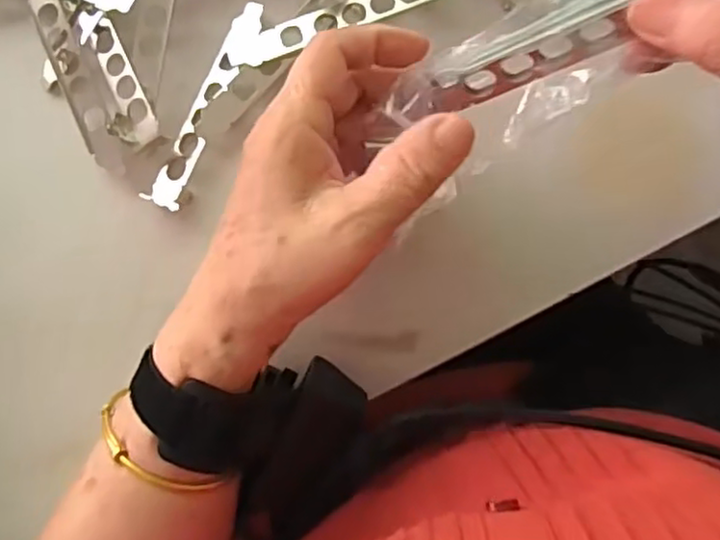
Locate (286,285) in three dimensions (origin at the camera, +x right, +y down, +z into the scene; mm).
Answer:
(-30, 5, 261)

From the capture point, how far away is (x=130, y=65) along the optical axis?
330mm

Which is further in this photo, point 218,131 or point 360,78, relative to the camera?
point 218,131

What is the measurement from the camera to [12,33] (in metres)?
0.351

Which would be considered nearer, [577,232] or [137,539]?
[137,539]

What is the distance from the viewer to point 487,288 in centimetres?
36.9

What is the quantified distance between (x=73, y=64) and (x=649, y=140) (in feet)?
0.991

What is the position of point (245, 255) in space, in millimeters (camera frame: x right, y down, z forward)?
(-47, -7, 267)

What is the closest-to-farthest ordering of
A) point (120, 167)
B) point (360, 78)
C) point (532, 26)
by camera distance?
1. point (532, 26)
2. point (360, 78)
3. point (120, 167)

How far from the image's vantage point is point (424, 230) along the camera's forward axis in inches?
14.38

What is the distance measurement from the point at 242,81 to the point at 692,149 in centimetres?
23.0

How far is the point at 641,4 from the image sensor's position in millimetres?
259

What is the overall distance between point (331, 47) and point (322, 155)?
0.046 metres

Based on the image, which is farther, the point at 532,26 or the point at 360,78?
the point at 360,78

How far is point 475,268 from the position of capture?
36.8 centimetres

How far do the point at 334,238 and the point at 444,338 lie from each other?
131mm

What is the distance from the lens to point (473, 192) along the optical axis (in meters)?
0.365

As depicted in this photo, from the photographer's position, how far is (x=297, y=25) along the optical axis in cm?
34.0

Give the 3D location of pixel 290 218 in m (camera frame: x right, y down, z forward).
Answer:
(-0.028, -0.021, 0.261)

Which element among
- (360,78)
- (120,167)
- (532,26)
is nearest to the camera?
(532,26)

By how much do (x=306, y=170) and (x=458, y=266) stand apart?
0.420 feet

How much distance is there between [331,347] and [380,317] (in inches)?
1.20

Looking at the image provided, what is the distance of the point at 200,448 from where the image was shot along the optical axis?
286mm
